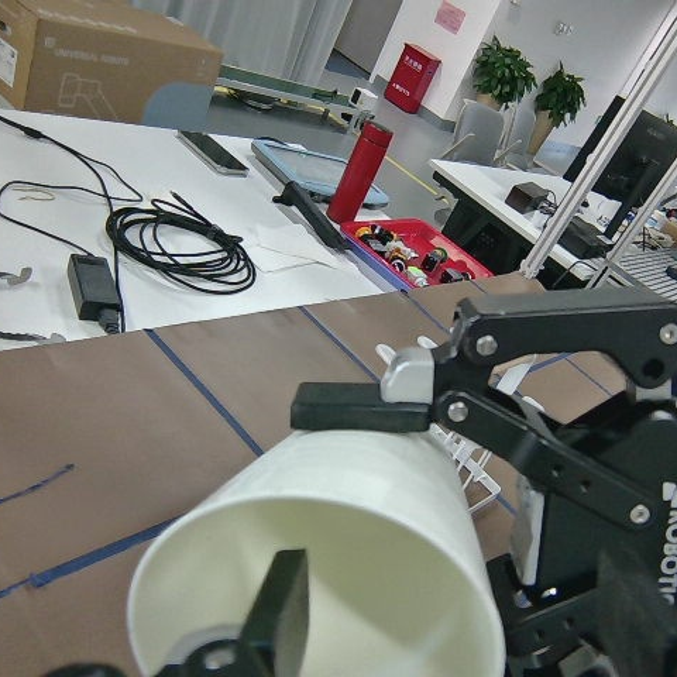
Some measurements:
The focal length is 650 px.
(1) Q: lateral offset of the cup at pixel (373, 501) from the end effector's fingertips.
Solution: left: 0.8 in
